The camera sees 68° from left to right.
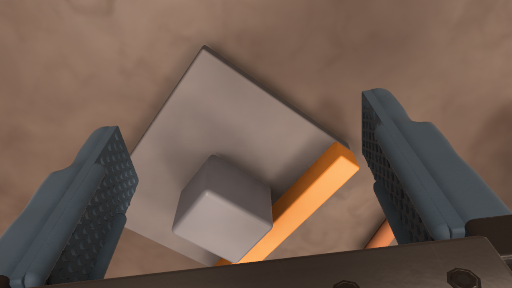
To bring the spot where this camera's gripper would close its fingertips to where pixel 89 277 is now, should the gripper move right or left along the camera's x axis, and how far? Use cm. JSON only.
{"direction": "left", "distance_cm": 4.5}

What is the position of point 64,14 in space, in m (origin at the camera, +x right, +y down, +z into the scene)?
(-0.129, -0.087, 0.254)

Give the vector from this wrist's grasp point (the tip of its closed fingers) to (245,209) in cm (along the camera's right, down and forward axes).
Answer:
(-0.2, 4.9, 11.5)

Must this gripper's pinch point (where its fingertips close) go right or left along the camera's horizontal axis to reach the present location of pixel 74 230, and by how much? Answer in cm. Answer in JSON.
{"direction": "left", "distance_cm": 4.7}

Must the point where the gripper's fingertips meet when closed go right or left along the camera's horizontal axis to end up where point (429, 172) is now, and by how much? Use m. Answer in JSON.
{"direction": "right", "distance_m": 0.049}

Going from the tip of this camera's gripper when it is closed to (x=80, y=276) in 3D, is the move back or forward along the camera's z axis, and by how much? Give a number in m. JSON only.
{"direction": "back", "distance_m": 0.046}

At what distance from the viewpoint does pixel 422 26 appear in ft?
0.86

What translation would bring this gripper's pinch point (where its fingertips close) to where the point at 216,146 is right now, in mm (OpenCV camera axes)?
(-26, 4, 142)

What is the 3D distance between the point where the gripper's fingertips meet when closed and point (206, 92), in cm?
12.7

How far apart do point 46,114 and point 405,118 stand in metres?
0.27

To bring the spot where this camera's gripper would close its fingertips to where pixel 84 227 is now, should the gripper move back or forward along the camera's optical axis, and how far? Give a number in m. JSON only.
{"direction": "back", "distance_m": 0.040}

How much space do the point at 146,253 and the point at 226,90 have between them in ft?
0.65

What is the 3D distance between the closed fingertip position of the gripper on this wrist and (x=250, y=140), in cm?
14.0

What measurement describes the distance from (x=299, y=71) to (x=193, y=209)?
12.5 centimetres

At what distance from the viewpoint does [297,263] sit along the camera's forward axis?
0.214 ft

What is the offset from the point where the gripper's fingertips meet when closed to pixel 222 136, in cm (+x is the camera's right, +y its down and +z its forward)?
(-2.1, -0.3, 13.8)

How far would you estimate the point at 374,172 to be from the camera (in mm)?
140

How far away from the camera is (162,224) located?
0.34 metres

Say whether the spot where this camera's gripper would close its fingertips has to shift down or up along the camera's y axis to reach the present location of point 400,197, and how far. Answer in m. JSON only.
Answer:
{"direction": "down", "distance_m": 0.018}

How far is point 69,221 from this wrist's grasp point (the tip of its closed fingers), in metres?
0.07
